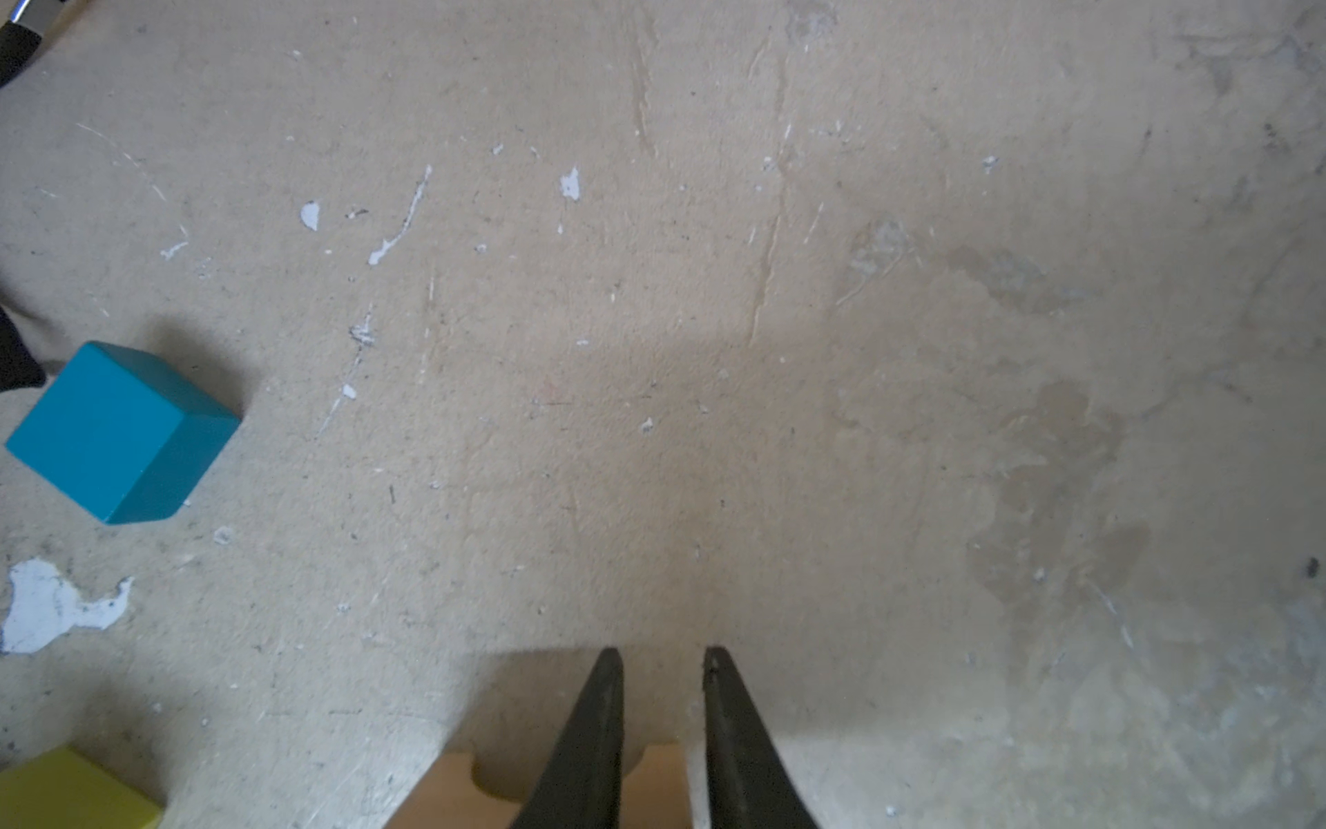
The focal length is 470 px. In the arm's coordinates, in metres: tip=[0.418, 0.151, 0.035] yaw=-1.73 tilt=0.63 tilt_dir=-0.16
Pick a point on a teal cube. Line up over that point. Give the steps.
Teal cube: at (121, 433)
Where the gripper would land: (656, 644)
Gap right in the image ≈ -0.120 m
Gap up in the image ≈ 0.049 m
Image right, in the arm's axes = (cos(yaw), sin(yaw)) = (cos(-1.73), sin(-1.73)) = (-0.159, -0.987)
Image up, in the arm's axes = (-sin(yaw), cos(yaw)) = (0.987, -0.159)
Move = gap right * image right + gap up * image up = -0.120 * (-0.159, -0.987) + 0.049 * (0.987, -0.159) = (0.067, 0.111) m
New position = tip + move = (0.418, 0.151) + (0.067, 0.111) = (0.485, 0.262) m
Length of the move = sqrt(0.067^2 + 0.111^2) = 0.130 m
Lined up before the move (within 0.02 m)? 0.130 >= 0.02, so no
